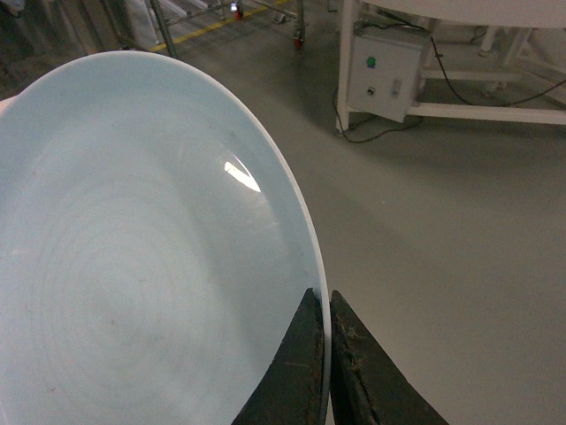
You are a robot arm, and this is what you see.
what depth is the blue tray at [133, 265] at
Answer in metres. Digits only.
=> 0.131
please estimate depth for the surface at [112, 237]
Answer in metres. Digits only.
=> 0.136
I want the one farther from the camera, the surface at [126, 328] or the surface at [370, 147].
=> surface at [370, 147]
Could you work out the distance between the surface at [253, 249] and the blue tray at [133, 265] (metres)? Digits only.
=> 0.054
